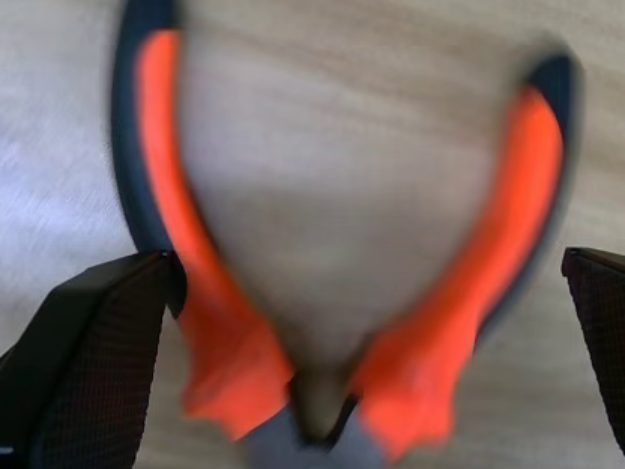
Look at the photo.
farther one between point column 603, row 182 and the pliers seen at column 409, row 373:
point column 603, row 182
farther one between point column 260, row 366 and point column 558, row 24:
point column 558, row 24
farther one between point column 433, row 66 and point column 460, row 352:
point column 433, row 66
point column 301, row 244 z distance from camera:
12.6 centimeters
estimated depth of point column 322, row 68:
12.8 centimeters
